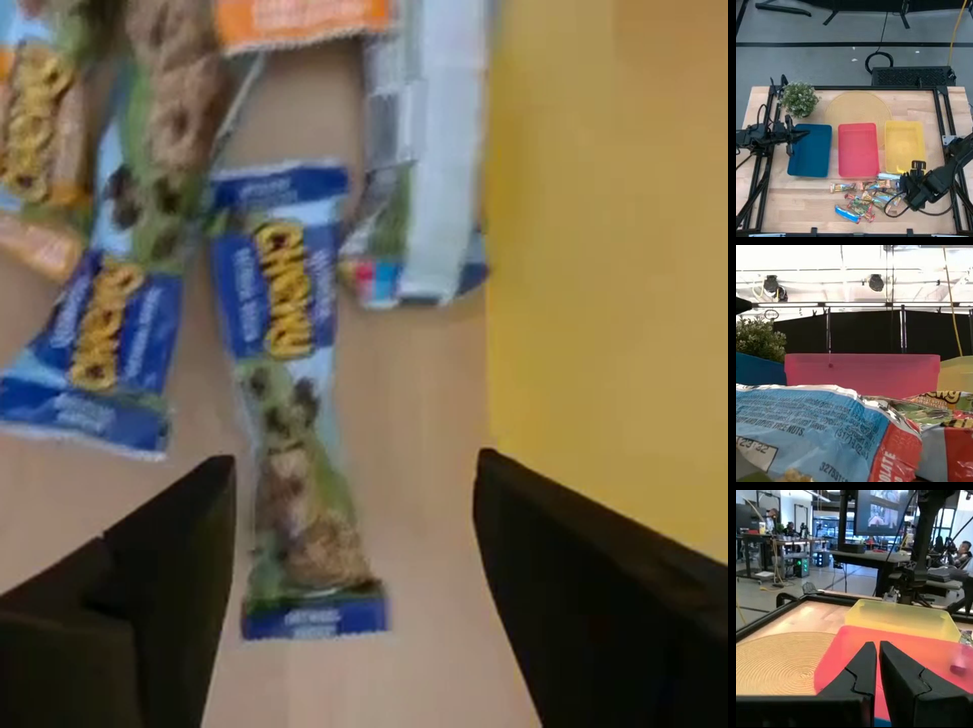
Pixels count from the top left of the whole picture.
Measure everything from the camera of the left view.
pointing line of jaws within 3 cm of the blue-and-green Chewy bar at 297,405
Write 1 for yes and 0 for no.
1
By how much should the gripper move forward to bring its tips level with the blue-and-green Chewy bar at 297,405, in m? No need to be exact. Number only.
0.06
